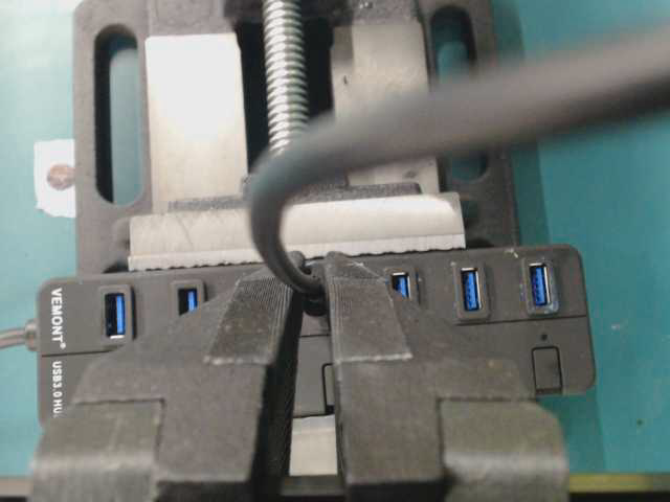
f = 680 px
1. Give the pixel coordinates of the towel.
I can't spot any towel.
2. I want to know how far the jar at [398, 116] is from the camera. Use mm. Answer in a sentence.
I don't see any jar in this image.
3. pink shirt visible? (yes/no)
No.
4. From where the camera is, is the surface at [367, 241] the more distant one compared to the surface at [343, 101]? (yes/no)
No.
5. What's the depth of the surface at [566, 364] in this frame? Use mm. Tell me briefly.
Estimated at 199 millimeters.
